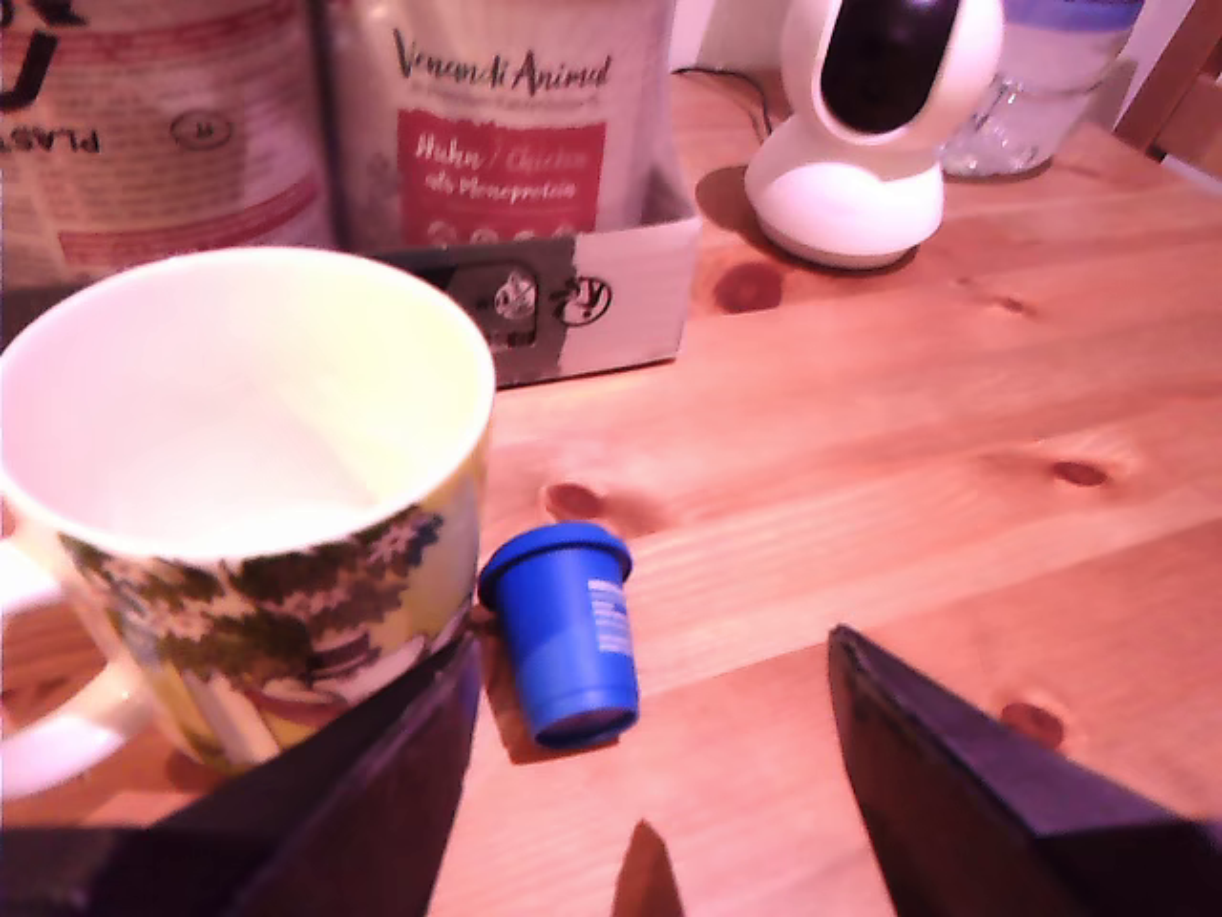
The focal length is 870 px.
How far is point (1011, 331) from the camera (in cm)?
34.2
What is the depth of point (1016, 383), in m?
0.316
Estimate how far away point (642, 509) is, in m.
0.248
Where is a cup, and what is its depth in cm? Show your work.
Position in the image: (554, 581)
Endpoints: (552, 525), (565, 748)
Apparent size = sqrt((565 - 552)**2 + (748 - 525)**2) = 223 px
Physical size ~ 4.8 cm
Depth = focal length * physical size / apparent size = 870 * 4.8 / 223 = 18.7 cm
